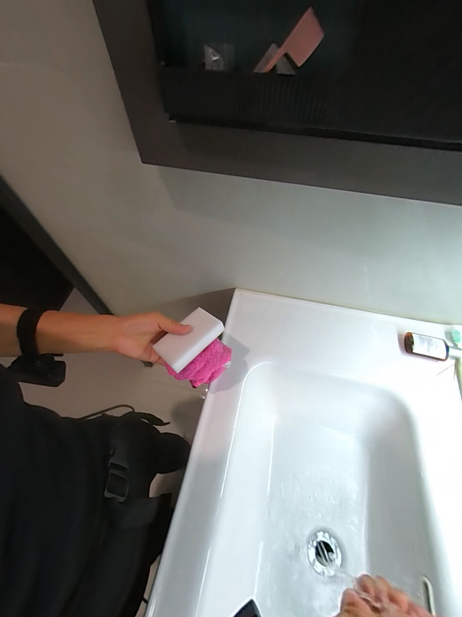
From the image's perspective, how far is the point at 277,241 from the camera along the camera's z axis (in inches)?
17.88

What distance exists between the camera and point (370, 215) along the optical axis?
0.342 meters

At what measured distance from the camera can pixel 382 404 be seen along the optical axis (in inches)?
18.57

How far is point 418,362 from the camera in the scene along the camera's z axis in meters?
0.493

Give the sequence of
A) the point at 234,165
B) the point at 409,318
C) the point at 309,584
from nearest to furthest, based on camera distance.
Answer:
the point at 234,165 < the point at 309,584 < the point at 409,318

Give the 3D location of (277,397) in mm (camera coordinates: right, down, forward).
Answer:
(99, 191, 519)

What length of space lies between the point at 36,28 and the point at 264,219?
0.363 m

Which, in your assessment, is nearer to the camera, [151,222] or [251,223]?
[251,223]

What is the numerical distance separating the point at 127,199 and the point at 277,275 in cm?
33.0

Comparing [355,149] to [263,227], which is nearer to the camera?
[355,149]

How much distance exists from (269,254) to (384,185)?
227 millimetres

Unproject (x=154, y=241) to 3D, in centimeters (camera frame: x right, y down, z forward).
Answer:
(-16.8, -14.8, 53.2)

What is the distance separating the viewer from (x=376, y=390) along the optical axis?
1.566ft

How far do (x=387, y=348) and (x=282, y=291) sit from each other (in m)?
0.251

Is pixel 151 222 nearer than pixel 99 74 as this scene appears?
No

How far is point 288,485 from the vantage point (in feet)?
1.578

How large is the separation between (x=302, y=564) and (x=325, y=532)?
0.064m

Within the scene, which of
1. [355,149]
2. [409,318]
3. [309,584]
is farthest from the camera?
[409,318]

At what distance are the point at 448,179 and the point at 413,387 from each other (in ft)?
1.247

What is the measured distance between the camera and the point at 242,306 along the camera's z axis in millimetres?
572

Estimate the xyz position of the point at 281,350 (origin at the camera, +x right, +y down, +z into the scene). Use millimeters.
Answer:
(109, 91, 521)

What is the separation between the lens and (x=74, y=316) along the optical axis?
0.344 meters

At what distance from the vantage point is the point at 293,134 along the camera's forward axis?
27.9cm
